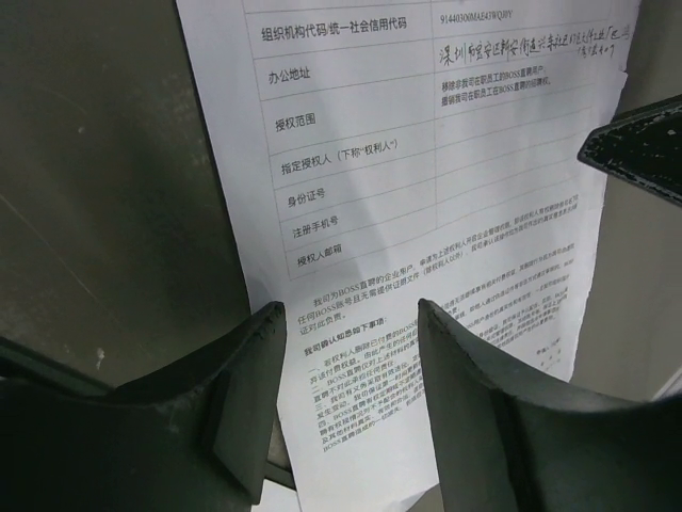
would 0.76 inches of forward travel leave the gripper short of the sheet at (426, 213) yep
to reach the sheet at (426, 213) do the jaws go right? yep
